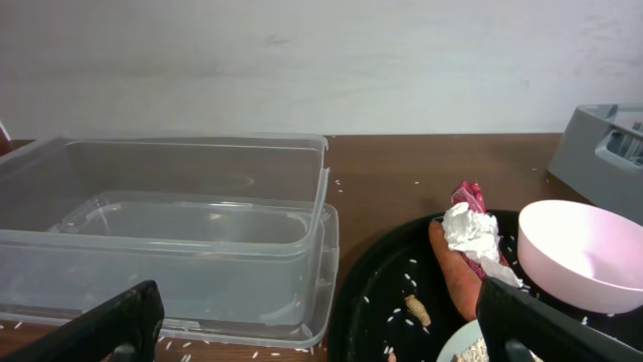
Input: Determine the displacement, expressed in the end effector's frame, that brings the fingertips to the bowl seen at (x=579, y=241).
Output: right by 26.8 cm, then down by 13.2 cm, then forward by 20.5 cm
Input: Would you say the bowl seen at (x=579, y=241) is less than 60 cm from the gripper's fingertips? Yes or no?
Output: yes
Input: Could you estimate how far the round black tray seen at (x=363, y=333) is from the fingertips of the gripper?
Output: 19.4 cm
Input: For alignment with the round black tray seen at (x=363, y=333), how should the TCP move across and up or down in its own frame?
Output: right by 3.4 cm, then down by 15.5 cm
